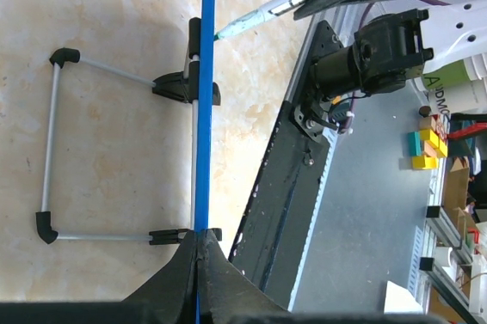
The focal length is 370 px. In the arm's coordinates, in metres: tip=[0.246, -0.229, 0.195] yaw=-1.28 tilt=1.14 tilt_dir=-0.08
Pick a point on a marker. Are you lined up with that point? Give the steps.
Marker: at (234, 27)
Going straight down, the gripper lands at: (54, 241)
Offset right in the image ≈ 0.052 m
Offset up in the image ≈ 0.128 m
Image right, in the arm's axes = (cos(yaw), sin(yaw)) = (cos(-1.28), sin(-1.28)) = (0.287, -0.958)
Image up, in the arm's axes = (-sin(yaw), cos(yaw)) = (0.958, 0.287)
Move = offset right · image right + offset up · image up = 0.052 · (0.287, -0.958) + 0.128 · (0.958, 0.287) = (0.138, -0.013) m
New position = tip + move = (0.246, -0.229) + (0.138, -0.013) = (0.384, -0.242) m
Distance to move = √(0.138² + (-0.013)²) = 0.139 m
Lined up (within 0.02 m)? 0.139 ≥ 0.02, so no
